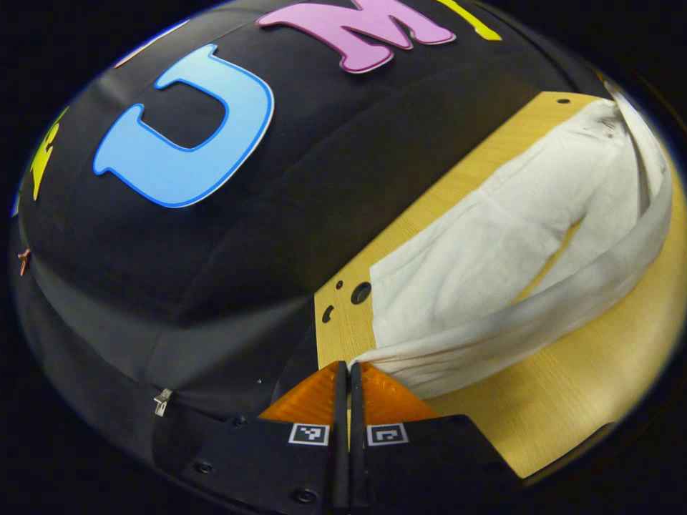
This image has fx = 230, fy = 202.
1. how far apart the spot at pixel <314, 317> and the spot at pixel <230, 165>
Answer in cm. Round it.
Estimated: 46 cm.
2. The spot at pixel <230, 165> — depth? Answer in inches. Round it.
Roughly 12 in.
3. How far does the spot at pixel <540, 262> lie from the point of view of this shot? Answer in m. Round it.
Maybe 0.21 m.
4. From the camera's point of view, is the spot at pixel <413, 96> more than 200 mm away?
Yes
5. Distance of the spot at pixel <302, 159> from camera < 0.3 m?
No
